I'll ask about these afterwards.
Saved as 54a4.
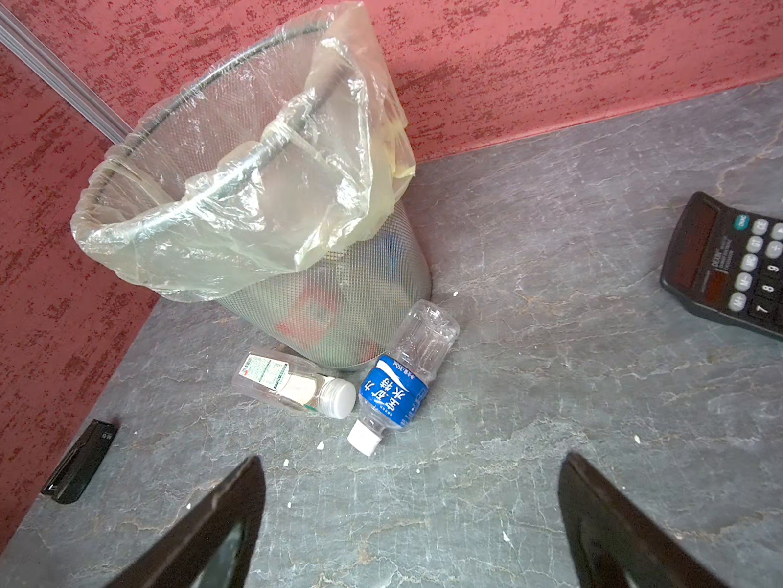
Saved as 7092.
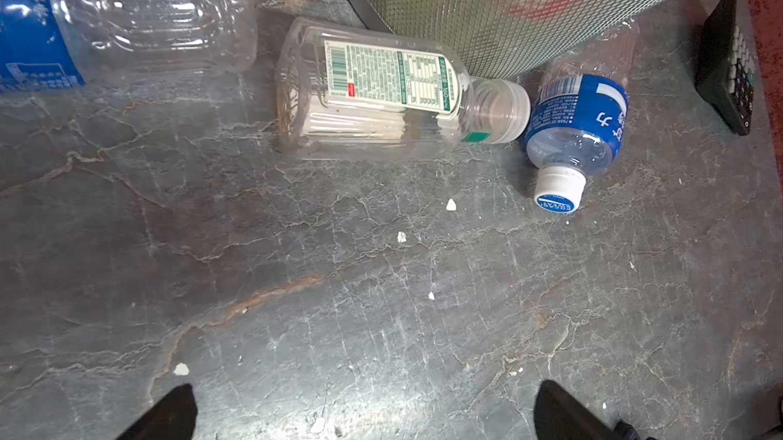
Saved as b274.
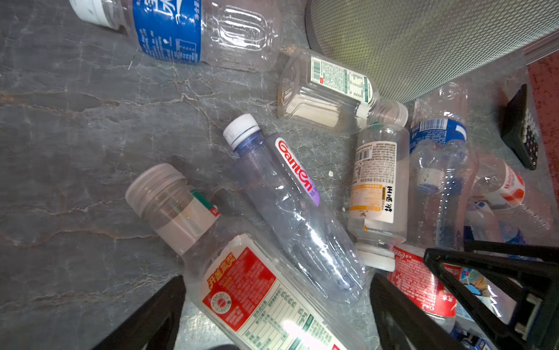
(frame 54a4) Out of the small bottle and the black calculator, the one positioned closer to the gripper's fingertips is the small bottle.
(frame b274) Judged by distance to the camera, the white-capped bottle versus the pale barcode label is closer.
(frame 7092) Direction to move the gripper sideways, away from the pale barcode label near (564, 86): left.
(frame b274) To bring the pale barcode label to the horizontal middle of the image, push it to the left.
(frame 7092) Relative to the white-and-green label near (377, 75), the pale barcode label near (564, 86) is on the right in the image.
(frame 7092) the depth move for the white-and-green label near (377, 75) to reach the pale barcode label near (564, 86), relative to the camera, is farther
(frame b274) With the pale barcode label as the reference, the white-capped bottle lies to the left in the picture.
